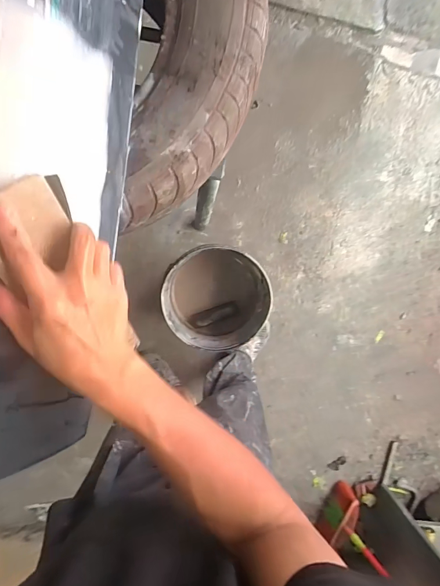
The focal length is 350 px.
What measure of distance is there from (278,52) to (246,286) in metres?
0.790

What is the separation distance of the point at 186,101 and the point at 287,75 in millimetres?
995

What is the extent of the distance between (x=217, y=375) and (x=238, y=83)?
36.54 inches

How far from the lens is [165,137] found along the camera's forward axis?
410mm

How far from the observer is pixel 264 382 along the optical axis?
1398mm

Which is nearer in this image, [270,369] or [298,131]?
[298,131]

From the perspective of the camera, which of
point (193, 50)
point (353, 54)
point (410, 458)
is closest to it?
point (193, 50)

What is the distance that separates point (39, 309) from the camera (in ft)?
0.915

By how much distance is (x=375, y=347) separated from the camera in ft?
4.627

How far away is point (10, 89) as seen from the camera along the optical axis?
0.293 meters

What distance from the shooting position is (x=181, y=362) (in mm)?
1380

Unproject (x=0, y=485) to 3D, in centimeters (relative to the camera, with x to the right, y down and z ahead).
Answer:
(-89.6, 78.6, 142.9)

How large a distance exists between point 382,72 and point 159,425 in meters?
1.348

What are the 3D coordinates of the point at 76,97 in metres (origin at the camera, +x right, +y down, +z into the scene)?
(-0.136, -0.186, 0.338)

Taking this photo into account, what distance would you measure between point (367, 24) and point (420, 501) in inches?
67.32

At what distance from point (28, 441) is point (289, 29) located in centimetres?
137.6

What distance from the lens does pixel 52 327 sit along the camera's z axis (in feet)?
0.932

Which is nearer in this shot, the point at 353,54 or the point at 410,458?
the point at 353,54

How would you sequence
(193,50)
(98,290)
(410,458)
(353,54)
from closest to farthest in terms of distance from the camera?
(98,290) < (193,50) < (353,54) < (410,458)

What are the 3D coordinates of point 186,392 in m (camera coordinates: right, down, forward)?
(-0.130, 0.389, 1.377)

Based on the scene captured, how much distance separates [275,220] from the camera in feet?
4.322

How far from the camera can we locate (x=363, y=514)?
136.2cm
